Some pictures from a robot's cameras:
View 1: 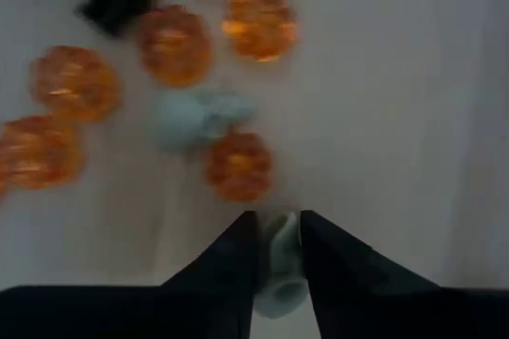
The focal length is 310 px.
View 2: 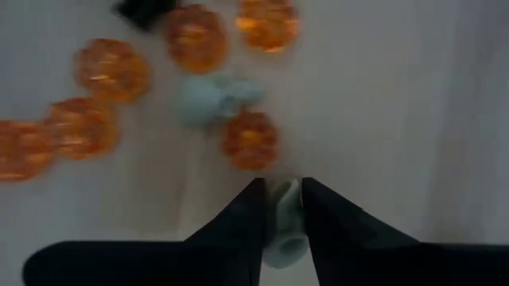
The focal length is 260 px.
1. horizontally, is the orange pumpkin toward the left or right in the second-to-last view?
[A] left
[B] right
A
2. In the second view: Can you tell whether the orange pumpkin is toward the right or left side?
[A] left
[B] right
A
